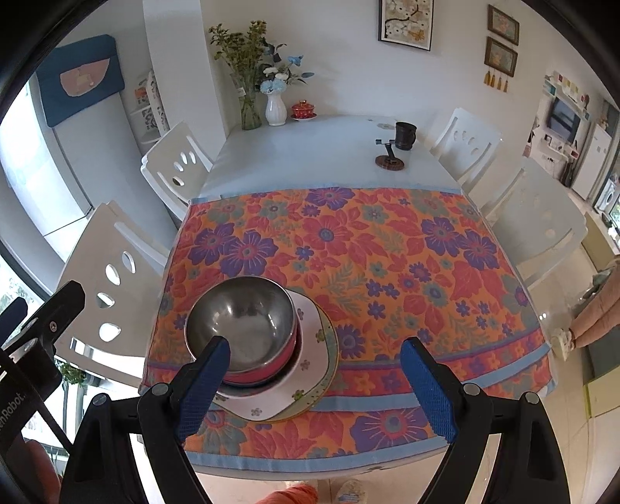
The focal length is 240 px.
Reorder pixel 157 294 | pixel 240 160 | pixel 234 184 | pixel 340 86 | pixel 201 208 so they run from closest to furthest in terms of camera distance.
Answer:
pixel 157 294
pixel 201 208
pixel 234 184
pixel 240 160
pixel 340 86

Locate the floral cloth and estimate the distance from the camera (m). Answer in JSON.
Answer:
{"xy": [387, 248], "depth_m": 0.441}

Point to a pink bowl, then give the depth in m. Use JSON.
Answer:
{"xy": [271, 372], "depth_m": 0.215}

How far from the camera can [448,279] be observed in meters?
0.392

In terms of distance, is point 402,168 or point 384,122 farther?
point 384,122

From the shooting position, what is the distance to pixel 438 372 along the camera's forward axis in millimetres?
80

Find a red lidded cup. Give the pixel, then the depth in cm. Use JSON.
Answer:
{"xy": [302, 109], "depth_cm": 86.5}

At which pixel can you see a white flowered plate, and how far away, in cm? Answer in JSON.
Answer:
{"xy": [310, 321], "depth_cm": 31.4}

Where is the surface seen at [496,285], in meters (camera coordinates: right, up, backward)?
(0.374, -0.020, -0.378)

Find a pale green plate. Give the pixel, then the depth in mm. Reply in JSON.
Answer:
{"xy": [331, 349], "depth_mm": 301}

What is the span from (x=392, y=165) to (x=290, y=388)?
25.83 inches

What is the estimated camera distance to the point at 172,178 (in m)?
0.596

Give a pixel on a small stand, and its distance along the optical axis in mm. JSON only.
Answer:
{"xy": [389, 161], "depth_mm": 647}

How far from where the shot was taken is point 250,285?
26.6cm

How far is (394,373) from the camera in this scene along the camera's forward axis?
305mm

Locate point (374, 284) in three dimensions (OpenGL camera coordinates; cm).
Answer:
(10.5, -1.6, -39.4)

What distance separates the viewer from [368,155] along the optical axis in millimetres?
693

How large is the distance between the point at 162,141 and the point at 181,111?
0.310 meters

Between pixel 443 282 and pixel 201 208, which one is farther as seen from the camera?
pixel 201 208

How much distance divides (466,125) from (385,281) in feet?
3.079

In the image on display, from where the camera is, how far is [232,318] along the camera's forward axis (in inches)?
10.16

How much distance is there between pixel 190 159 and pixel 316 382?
83.4 centimetres

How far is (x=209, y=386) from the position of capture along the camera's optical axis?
0.288 feet
